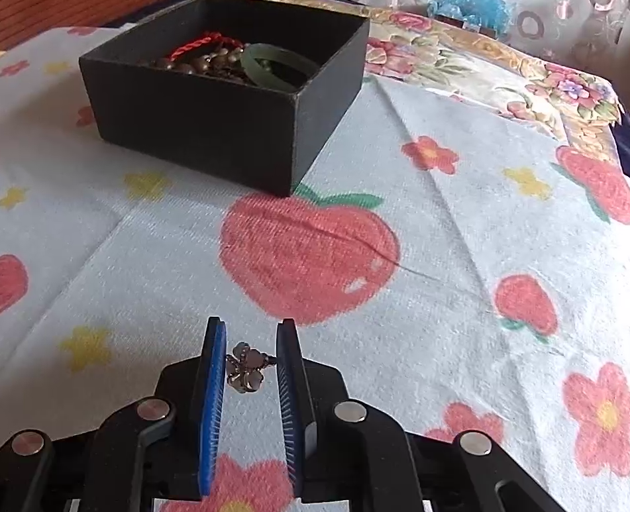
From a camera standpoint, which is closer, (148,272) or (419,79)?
(148,272)

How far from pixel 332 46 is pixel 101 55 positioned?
0.145 metres

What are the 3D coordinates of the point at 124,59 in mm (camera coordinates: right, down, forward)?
(-109, -116, 201)

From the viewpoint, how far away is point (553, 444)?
12.7 cm

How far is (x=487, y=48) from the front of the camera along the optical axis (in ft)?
3.469

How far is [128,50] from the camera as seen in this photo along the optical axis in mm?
201

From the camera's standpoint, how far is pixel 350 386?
0.457ft

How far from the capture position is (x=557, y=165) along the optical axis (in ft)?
0.791

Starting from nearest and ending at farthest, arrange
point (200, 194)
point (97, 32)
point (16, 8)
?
point (200, 194)
point (97, 32)
point (16, 8)

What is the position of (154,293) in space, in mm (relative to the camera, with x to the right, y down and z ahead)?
(-63, 15, 154)

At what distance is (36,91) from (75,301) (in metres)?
0.224

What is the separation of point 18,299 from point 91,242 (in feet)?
0.143

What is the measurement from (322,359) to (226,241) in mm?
68

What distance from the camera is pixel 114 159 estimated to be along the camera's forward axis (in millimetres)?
203

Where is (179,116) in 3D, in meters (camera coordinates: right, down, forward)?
(-0.063, -0.066, 0.178)

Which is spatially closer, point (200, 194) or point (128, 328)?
point (128, 328)

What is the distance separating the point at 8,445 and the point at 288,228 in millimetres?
144

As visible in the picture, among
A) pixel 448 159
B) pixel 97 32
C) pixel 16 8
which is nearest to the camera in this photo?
pixel 448 159

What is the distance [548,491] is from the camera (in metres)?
0.115

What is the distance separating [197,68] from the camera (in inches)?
8.68

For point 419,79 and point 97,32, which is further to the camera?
point 419,79

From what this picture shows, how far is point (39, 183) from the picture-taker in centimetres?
18.7

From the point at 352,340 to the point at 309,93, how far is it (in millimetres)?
101
